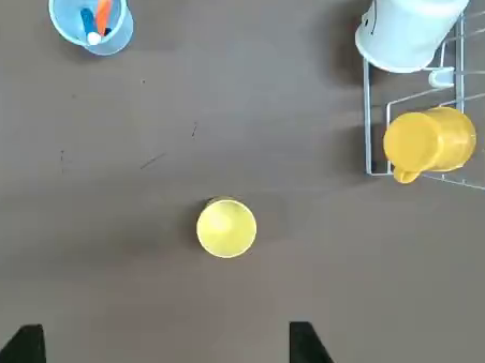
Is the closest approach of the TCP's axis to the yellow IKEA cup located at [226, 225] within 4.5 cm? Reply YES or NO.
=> NO
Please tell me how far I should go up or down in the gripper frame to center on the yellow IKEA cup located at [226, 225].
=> down by 5.0 cm
